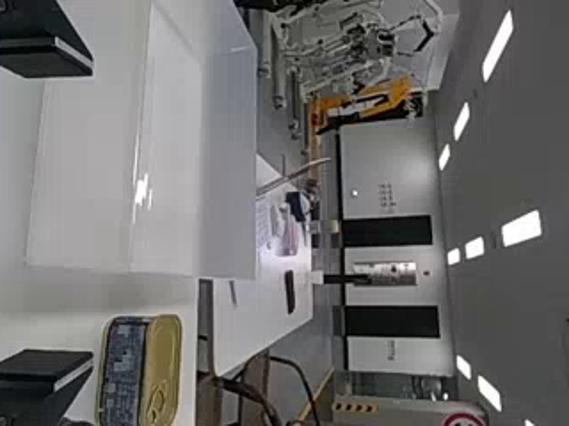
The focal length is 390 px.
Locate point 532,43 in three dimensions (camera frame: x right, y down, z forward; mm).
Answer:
(2560, -1756, 3990)

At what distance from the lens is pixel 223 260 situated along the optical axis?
513 mm

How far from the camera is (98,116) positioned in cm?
26.1

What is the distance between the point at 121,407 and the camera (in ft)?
1.05

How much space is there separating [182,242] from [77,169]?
237 mm

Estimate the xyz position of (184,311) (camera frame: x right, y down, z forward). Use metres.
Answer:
(-0.127, 0.125, 0.486)

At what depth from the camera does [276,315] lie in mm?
1280

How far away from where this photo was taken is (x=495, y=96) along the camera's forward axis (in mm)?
4982

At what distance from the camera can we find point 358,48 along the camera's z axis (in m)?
3.98

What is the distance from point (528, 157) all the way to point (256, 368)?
378.2 cm

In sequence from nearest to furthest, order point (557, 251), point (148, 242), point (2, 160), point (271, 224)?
point (2, 160)
point (148, 242)
point (271, 224)
point (557, 251)

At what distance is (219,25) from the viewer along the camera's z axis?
50.2cm

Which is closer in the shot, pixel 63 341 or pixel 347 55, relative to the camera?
pixel 63 341

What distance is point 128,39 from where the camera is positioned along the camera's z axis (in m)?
0.26

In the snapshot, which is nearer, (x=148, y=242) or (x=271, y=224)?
(x=148, y=242)

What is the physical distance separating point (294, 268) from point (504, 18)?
15.559 feet

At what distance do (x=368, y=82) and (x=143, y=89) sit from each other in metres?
4.73

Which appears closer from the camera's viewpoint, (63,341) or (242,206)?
(63,341)

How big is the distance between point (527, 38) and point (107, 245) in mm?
5065

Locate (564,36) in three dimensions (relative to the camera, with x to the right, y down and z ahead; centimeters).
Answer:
(248.6, -157.4, 343.9)

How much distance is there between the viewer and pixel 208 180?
0.54 meters

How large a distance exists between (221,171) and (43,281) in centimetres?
29.2

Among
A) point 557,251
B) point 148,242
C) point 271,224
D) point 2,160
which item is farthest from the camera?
point 557,251
